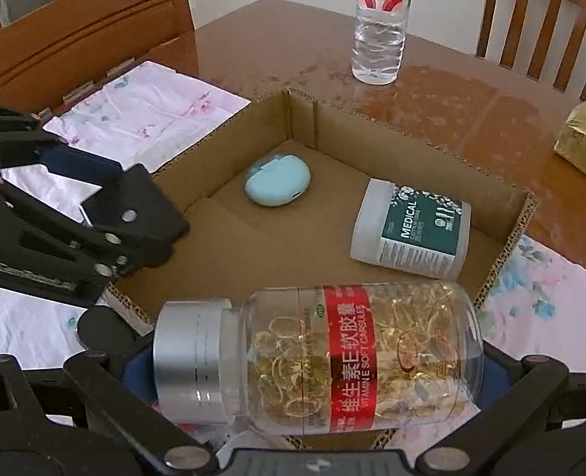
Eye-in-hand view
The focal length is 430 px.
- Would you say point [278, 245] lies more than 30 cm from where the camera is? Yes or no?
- Yes.
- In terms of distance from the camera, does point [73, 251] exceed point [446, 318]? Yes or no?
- Yes.
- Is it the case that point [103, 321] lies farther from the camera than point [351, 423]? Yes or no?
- Yes.
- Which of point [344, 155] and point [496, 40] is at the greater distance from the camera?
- Point [496, 40].
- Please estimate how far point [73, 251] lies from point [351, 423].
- 12.6 cm.
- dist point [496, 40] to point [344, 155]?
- 94.8 cm.
